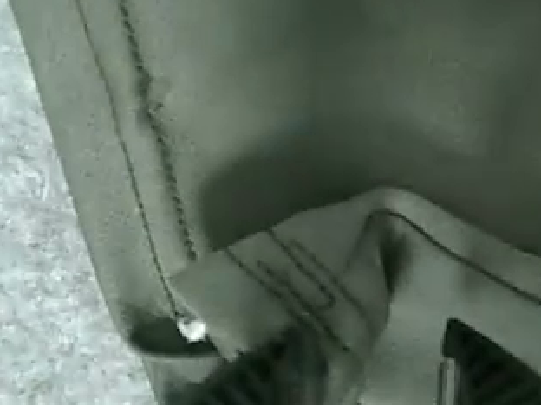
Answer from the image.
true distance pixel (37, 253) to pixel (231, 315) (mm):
53
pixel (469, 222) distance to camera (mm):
137
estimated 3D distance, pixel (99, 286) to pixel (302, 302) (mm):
44
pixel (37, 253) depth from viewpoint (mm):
167
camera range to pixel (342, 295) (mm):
133
